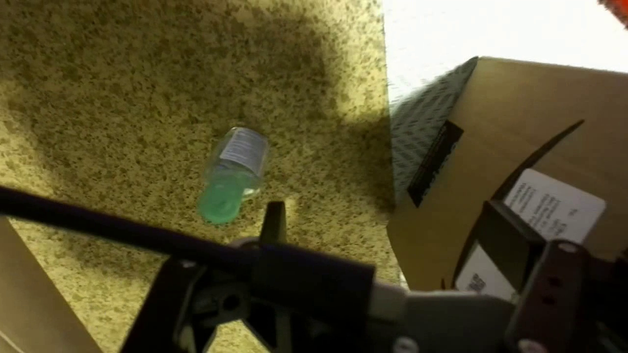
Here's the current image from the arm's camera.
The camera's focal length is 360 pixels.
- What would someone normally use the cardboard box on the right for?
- It is normally used for packing, storing or shipping things.
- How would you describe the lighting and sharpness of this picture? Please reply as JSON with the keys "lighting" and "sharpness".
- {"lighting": "dim and uneven, with shadows and a bright area at the top right", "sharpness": "somewhat soft and grainy"}
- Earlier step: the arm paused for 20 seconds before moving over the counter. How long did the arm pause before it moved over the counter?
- It paused for 20 seconds.
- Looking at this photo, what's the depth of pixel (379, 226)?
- Approximately 34.5 cm
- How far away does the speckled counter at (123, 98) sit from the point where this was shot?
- Approximately 28.9 cm
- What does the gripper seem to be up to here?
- It seems to be reaching for the small clear container with the green top, perhaps to pick it up.
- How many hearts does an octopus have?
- Three hearts
